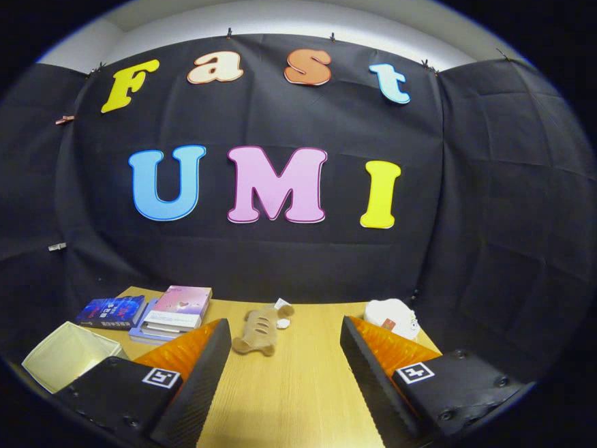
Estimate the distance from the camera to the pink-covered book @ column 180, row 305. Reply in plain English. I'd say 22.1 inches.
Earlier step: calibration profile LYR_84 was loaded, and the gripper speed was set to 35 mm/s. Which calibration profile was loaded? LYR_84
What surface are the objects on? A light wooden table
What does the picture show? A fisheye view past two gripper fingers of a wooden table with a few objects on it, in front of a black cloth with colourful letters spelling "Fast UMI".
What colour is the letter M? Pink-purple
